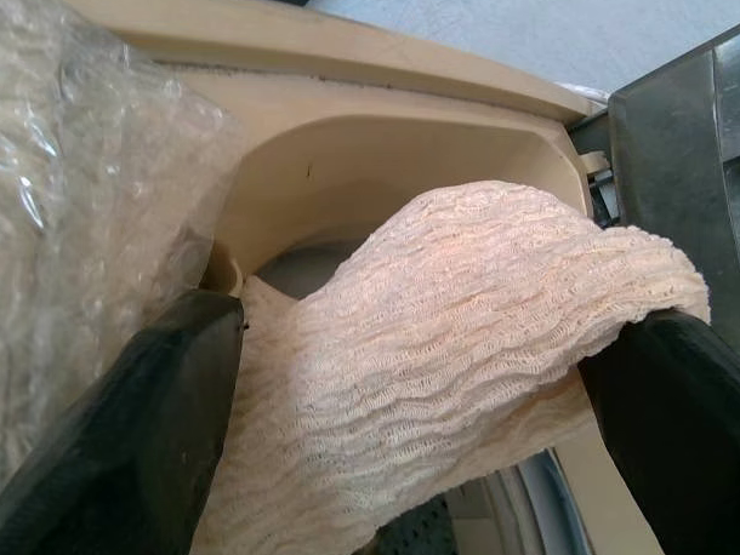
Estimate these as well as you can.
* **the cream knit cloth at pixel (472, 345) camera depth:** 0.083 m
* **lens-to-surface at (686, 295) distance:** 0.078 m
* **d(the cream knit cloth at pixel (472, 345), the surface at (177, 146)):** 0.065 m
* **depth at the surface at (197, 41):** 0.111 m
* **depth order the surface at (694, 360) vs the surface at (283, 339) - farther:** the surface at (283, 339)
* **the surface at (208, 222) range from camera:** 0.103 m
